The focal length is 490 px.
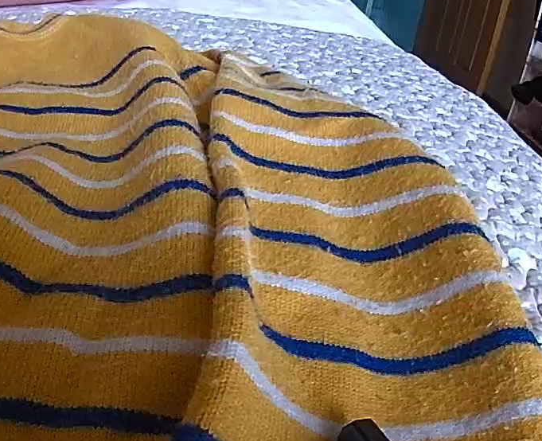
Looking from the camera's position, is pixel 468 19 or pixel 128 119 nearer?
pixel 128 119

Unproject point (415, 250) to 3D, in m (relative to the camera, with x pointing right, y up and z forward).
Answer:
(0.049, -0.009, 0.159)

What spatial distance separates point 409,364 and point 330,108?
5.30 inches

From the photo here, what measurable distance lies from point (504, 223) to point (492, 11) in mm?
2429

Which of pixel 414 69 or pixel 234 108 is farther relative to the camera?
pixel 414 69

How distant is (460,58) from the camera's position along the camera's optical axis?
2.489 m

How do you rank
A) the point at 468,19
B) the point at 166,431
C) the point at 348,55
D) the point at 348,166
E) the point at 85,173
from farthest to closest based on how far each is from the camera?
the point at 468,19
the point at 348,55
the point at 348,166
the point at 85,173
the point at 166,431

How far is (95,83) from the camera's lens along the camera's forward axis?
0.249 metres

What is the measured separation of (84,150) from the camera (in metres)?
0.187

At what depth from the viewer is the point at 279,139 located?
0.202 m

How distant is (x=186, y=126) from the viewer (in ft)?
0.609

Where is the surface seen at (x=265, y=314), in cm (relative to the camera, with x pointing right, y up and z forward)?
(-0.1, -2.4, 12.5)

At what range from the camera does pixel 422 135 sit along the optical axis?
313 mm

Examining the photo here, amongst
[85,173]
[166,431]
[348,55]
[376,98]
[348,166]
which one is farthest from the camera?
[348,55]

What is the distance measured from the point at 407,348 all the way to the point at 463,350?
1.7 cm

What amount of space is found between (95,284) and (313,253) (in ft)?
0.219

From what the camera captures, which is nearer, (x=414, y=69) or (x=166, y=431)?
(x=166, y=431)

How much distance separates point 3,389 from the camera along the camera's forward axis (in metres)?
0.090

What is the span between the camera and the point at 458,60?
2510 mm

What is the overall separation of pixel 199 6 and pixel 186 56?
1.151ft

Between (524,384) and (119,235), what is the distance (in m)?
0.126

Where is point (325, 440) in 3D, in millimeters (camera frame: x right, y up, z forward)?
(15, -49, 105)

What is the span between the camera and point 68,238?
0.135 m
